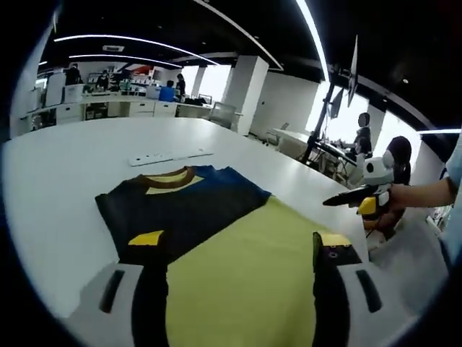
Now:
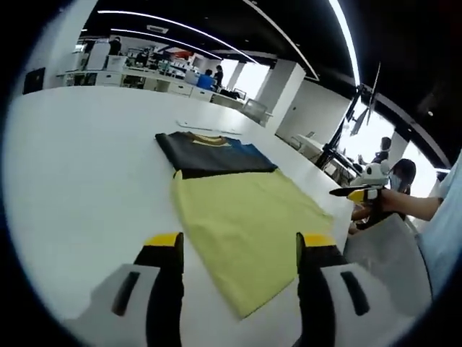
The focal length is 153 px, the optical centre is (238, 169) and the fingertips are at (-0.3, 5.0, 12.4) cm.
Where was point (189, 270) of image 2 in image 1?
out of view
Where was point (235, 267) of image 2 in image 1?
out of view
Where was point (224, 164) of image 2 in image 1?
[198, 221]
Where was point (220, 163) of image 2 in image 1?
[191, 221]
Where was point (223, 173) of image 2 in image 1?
[197, 241]
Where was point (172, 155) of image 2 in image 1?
[115, 232]
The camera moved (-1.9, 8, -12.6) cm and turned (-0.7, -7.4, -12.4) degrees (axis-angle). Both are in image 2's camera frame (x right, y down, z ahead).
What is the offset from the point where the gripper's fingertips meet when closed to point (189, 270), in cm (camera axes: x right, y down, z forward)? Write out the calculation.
Match in image 1: out of view, so can't triangulate
Estimated depth: about 13.5 cm
Right of the camera: about -5.4 cm
Down from the camera: about 11.1 cm
Offset = (right, down, depth) - fingertips = (-5.4, 11.1, 13.5) - (-0.3, 5.0, 12.4) = (-5.1, 6.1, 1.1) cm
Would closing now pinch that exact spot? no
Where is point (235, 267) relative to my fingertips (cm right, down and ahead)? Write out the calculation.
Match in image 1: out of view, so can't triangulate
Estimated depth: about 16.1 cm
Right of the camera: about -0.4 cm
Down from the camera: about 12.2 cm
Offset = (right, down, depth) - fingertips = (-0.4, 12.2, 16.1) - (-0.3, 5.0, 12.4) = (-0.1, 7.2, 3.7) cm
Would closing now pinch that exact spot? no
